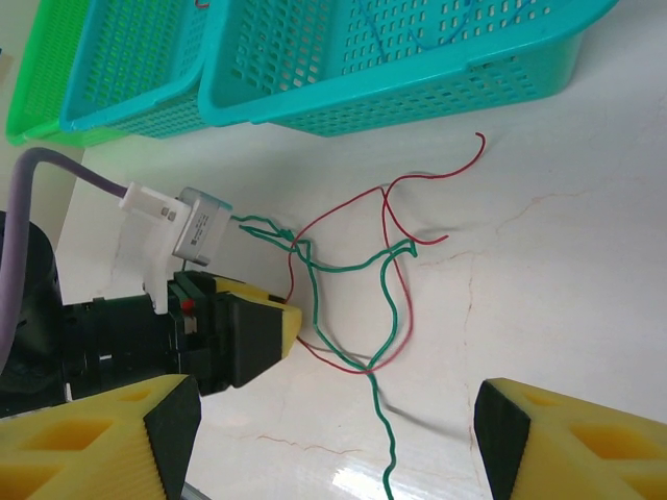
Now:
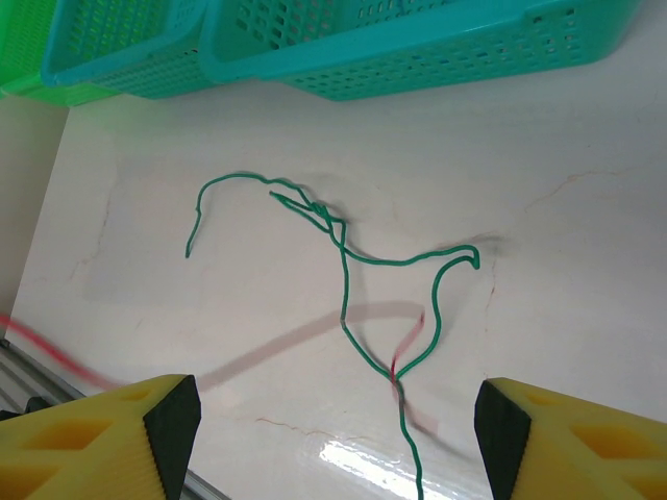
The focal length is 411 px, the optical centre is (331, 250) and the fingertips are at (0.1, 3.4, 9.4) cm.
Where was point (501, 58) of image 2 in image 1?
[465, 96]
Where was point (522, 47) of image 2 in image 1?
[481, 87]
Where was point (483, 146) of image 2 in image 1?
[455, 173]
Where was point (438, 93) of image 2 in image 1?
[416, 126]
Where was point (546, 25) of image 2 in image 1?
[496, 69]
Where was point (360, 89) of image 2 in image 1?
[344, 125]
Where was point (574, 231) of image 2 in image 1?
[542, 249]
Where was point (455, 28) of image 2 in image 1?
[421, 75]
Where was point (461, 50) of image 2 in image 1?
[427, 91]
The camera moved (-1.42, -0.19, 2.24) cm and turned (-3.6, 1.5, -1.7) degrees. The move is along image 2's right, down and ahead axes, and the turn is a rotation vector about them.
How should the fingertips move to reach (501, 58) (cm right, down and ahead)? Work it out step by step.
Match in image 1: (465, 96)
Lens distortion: small
Without the rotation = (465, 96) rotated by (3.6, -1.5, 1.7) degrees = (461, 71)
Parallax in x = 461 - 501 = -40 px
Pixels from centre = 461 - 331 = 130 px
Depth = (focal length * move right - pixels from centre * move ahead) / parallax = (411 * (-1.42) - 130 * 2.24) / (-40) = (-583.62 - 291.2) / (-40) = -874.82 / (-40) = 21.9 cm
Right of the camera: about 9.2 cm
Down from the camera: about -10.3 cm
From the fingertips = (right, down, depth) - fingertips = (9.2, -10.3, 21.9) - (0.1, 3.4, 9.4) = (9.1, -13.7, 12.5) cm
Would closing now pinch that exact spot? no
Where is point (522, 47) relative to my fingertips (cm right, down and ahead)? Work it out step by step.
Match in image 1: (481, 87)
Lens distortion: small
Without the rotation = (481, 87) rotated by (3.6, -1.5, 1.7) degrees = (478, 63)
Parallax in x = 478 - 522 = -44 px
Pixels from centre = 478 - 331 = 147 px
Depth = (focal length * move right - pixels from centre * move ahead) / parallax = (411 * (-1.42) - 147 * 2.24) / (-44) = (-583.62 - 329.28) / (-44) = -912.9 / (-44) = 20.7 cm
Right of the camera: about 9.8 cm
Down from the camera: about -10.3 cm
From the fingertips = (right, down, depth) - fingertips = (9.8, -10.3, 20.7) - (0.1, 3.4, 9.4) = (9.7, -13.7, 11.3) cm
Would closing now pinch that exact spot? no
